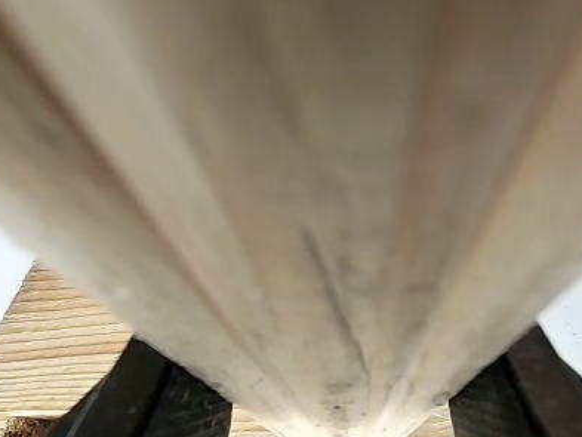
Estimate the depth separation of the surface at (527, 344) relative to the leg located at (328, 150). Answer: 2.5 cm
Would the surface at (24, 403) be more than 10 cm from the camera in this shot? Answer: yes
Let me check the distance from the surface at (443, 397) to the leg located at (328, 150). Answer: 5.8 cm
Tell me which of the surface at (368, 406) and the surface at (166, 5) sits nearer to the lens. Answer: the surface at (166, 5)
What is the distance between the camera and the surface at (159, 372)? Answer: 6.5 cm
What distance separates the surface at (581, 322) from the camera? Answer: 18.0 cm
